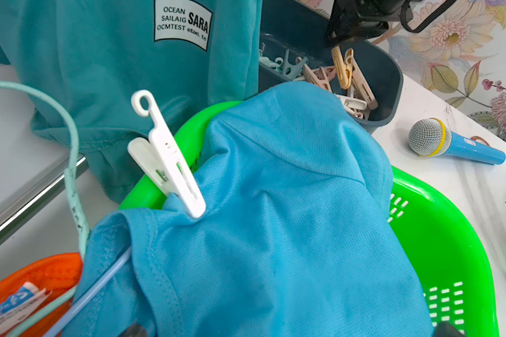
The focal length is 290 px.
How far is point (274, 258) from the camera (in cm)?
18.6
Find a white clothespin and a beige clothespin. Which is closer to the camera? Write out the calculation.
White clothespin: pixel (156, 154), depth: about 16.6 cm
Beige clothespin: pixel (360, 82), depth: about 41.8 cm
Comparison: 16.6 < 41.8
Closer: white clothespin
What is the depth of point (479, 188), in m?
0.436
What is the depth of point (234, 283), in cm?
17.3
